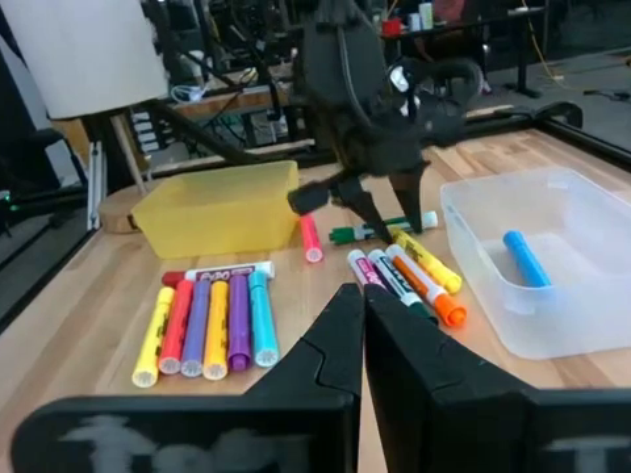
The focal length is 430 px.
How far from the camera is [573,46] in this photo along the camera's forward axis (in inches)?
190.18

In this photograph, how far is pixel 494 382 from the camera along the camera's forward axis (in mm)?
60

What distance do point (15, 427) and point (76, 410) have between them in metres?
0.370

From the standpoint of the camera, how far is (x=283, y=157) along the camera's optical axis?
2.508 ft

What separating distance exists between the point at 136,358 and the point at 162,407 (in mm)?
371

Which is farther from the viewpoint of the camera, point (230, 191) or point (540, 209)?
point (230, 191)

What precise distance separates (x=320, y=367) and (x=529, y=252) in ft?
1.172

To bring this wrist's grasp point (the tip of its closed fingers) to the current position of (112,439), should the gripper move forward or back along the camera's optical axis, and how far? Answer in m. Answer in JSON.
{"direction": "back", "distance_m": 0.074}

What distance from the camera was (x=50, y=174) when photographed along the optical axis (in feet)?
10.933

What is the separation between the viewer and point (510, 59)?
443.9 cm

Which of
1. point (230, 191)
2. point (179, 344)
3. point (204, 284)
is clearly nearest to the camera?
point (179, 344)

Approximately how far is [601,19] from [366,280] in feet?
19.292

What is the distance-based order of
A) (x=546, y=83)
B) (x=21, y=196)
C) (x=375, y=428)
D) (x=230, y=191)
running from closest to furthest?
(x=375, y=428) → (x=230, y=191) → (x=21, y=196) → (x=546, y=83)

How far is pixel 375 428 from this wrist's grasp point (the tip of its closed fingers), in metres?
0.185

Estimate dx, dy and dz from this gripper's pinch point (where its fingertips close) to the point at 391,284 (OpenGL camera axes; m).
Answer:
(0.051, -0.022, -0.259)

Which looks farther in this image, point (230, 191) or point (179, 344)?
point (230, 191)

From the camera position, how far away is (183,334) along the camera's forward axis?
36.8 centimetres

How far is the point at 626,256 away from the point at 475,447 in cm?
35.8

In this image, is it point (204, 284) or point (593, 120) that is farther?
point (593, 120)

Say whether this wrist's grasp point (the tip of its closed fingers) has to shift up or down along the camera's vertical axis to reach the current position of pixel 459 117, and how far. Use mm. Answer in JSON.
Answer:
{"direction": "up", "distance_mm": 125}

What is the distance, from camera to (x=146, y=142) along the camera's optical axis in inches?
28.67

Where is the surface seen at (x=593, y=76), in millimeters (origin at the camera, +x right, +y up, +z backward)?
(2854, 1639, -4271)

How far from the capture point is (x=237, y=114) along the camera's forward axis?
1720 millimetres

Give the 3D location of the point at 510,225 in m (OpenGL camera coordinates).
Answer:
(0.199, 0.011, -0.429)

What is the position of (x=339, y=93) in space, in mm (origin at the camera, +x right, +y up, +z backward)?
(18, 106, -318)

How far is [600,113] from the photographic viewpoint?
3.455 metres

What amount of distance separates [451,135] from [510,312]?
0.184 metres
